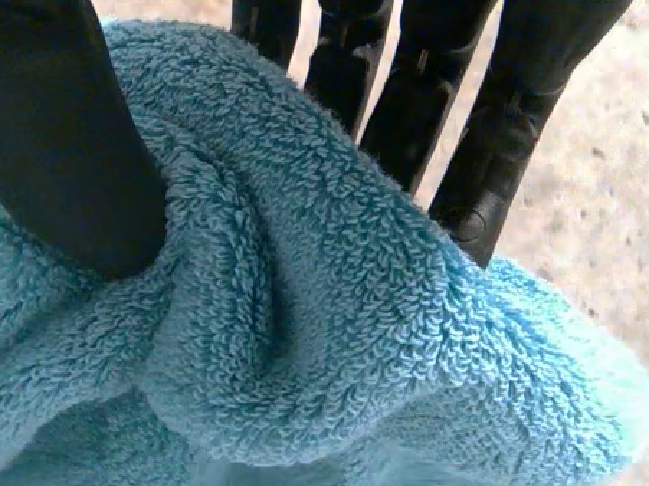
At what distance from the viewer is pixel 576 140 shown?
0.525 meters

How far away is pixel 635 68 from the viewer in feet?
1.742

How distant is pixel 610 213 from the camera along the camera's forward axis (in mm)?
505

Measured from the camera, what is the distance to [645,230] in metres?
0.496

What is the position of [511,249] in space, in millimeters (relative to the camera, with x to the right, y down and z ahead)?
(162, 6, 513)

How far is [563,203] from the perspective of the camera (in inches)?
20.24

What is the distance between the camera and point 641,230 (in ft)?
1.630

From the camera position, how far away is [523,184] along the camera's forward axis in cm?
52.6

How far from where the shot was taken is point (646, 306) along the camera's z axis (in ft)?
1.580

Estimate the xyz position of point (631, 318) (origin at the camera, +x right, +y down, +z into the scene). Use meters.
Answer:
(0.249, 0.062, 0.481)

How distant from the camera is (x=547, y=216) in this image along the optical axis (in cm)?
51.4
